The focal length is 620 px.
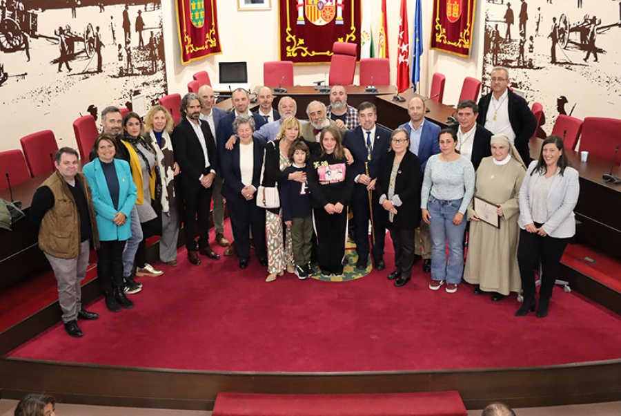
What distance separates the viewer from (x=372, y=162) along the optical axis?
525cm

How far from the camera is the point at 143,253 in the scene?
537 centimetres

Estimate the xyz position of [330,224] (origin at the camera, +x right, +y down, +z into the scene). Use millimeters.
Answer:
(172, 143, 5238)

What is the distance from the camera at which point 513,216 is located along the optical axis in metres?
4.71

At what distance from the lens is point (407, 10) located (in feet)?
38.5

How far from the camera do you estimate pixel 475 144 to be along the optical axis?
505 centimetres

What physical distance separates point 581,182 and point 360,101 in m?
4.63

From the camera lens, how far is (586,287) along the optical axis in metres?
4.93

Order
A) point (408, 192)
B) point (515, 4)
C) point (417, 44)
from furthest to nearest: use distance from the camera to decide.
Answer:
point (417, 44) → point (515, 4) → point (408, 192)

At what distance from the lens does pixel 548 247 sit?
448 centimetres

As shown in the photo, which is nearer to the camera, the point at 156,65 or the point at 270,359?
the point at 270,359

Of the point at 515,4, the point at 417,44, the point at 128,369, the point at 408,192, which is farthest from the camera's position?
the point at 417,44

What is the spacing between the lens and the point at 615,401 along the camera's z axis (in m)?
4.12

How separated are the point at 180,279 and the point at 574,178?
10.7 feet

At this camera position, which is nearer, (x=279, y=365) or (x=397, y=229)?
(x=279, y=365)

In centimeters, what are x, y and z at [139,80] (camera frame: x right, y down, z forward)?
(-254, -189, 921)

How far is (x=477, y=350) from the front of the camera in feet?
14.1

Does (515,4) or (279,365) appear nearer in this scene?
(279,365)

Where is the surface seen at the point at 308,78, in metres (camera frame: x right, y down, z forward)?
(-0.03, -2.61, 12.49)

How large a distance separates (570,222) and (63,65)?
238 inches

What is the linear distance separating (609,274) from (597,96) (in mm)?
3362

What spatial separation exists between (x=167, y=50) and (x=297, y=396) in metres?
7.32

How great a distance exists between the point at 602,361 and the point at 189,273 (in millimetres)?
3364
